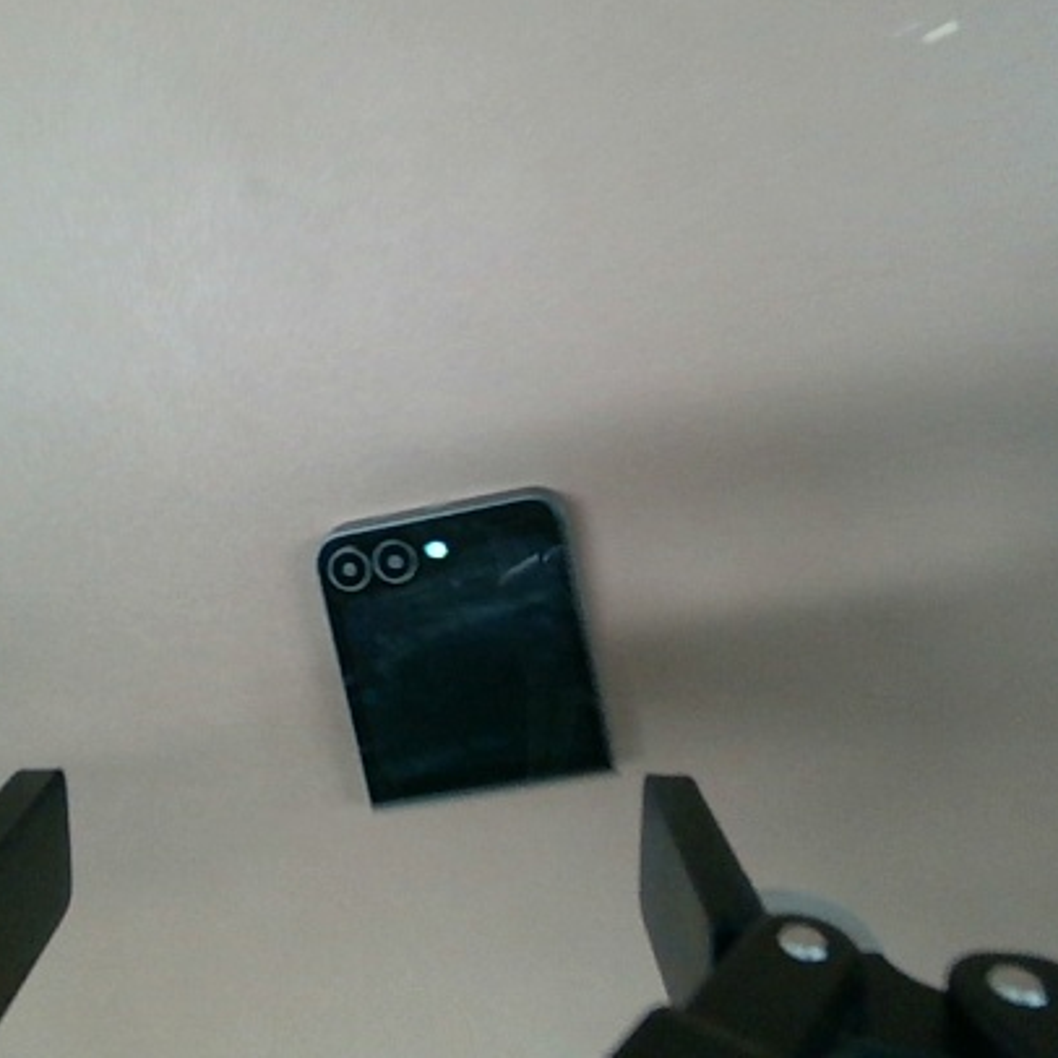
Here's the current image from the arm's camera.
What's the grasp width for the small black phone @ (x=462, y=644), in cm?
I'd put it at 7.3 cm.
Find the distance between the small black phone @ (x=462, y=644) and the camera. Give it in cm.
That's 29.0 cm.
